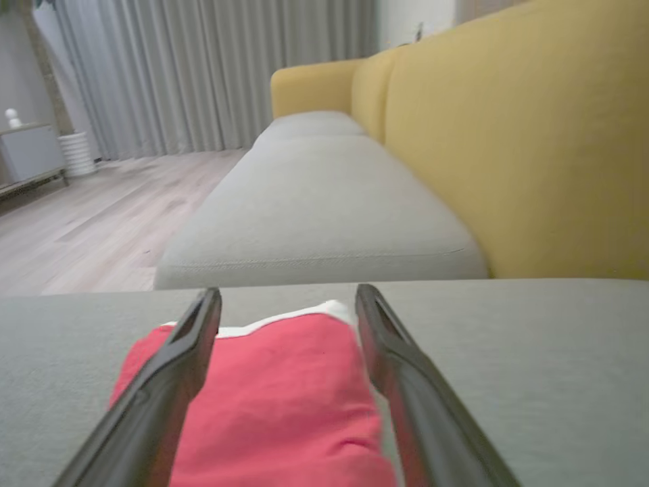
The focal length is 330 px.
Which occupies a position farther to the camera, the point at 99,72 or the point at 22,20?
the point at 99,72

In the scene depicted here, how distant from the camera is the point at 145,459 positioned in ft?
0.181

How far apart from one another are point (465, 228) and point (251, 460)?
0.545 m

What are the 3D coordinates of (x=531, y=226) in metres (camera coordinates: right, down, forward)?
(0.290, -0.022, 0.509)

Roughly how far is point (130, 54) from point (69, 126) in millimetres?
950

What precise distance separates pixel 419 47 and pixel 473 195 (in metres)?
0.733

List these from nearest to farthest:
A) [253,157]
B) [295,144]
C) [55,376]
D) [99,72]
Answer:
[55,376] → [253,157] → [295,144] → [99,72]

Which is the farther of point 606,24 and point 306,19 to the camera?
point 306,19

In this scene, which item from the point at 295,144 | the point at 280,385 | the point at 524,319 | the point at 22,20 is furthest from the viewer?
the point at 22,20

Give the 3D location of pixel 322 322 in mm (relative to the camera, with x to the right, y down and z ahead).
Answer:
(-1, 53, 223)

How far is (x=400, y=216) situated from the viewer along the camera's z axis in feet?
2.025

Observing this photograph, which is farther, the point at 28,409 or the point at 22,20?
the point at 22,20

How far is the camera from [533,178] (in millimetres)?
497

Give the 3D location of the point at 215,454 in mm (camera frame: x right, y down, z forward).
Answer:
(-53, 104, 152)

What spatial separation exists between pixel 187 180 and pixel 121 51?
5.909ft

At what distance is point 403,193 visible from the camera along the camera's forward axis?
723 millimetres

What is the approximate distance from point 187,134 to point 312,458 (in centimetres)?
380.3

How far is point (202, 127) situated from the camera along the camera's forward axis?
343.1 centimetres

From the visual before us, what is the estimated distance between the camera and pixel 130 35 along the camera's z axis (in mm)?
3052

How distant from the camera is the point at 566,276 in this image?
496 mm

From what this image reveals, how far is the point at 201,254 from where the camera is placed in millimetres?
543

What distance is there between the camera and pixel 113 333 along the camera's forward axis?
0.302m

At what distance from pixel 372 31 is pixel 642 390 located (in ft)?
11.740
